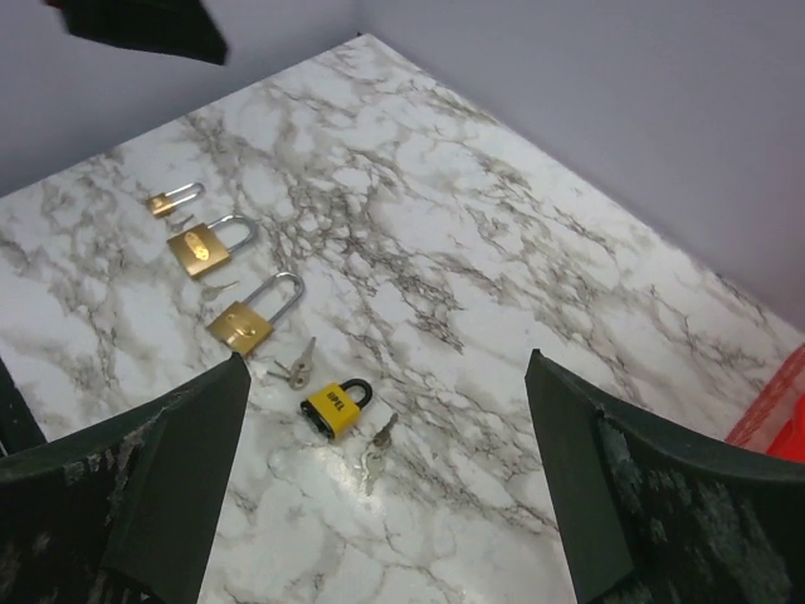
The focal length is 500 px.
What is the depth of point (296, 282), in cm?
58.5
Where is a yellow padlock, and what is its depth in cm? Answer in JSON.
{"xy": [331, 409], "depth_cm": 47.7}
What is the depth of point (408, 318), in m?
0.57
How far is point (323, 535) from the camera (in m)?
0.44
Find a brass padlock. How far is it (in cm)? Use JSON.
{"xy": [160, 204], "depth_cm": 62.9}
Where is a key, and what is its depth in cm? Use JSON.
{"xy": [210, 292], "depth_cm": 57.2}
